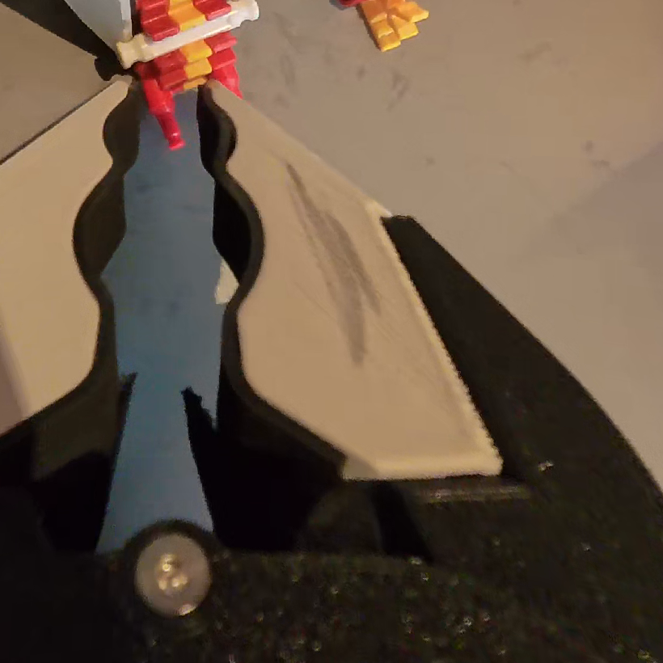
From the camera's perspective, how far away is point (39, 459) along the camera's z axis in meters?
0.067

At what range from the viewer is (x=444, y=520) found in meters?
0.070

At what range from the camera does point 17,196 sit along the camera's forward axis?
88 millimetres

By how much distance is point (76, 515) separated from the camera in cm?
13.6

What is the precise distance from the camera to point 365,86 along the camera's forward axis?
17.1cm

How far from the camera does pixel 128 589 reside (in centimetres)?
5.5
